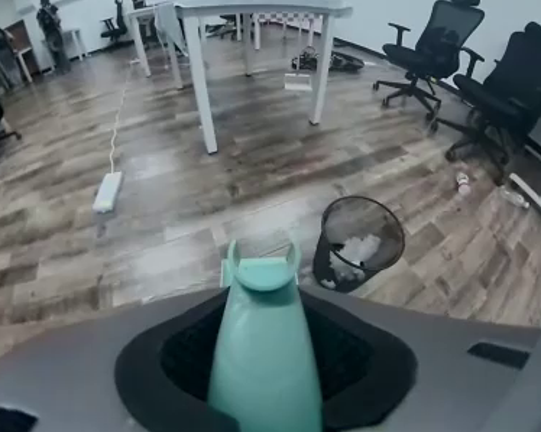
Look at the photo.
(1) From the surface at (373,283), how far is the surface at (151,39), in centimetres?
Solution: 514.3
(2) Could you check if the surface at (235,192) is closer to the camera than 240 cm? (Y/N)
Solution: Y
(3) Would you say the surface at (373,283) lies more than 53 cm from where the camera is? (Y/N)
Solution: Y
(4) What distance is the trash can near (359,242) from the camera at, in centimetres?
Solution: 72.6
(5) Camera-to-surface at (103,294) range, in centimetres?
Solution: 66.7
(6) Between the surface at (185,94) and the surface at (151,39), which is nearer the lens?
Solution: surface at (185,94)
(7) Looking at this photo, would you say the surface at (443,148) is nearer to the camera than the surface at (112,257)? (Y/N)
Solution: N
